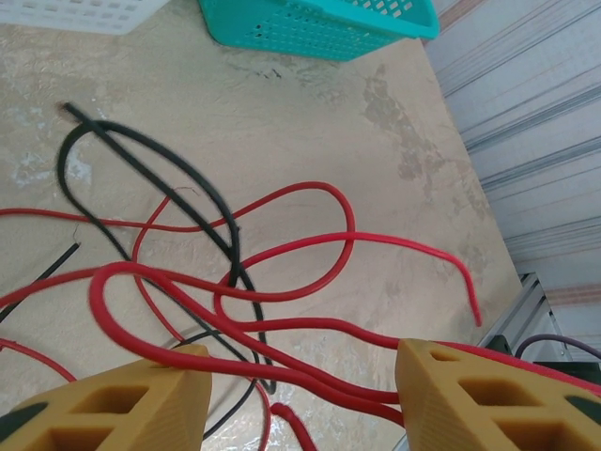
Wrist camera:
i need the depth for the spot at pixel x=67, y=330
0.20 metres

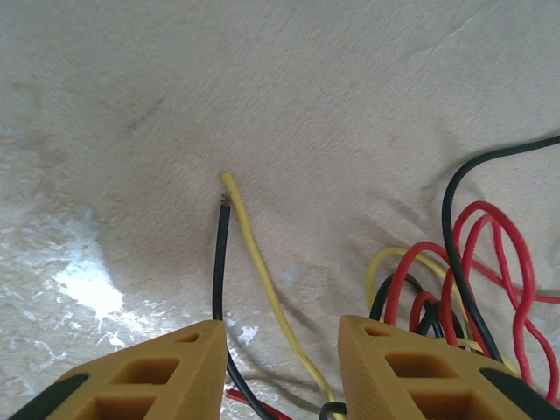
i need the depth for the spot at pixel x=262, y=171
0.11 metres

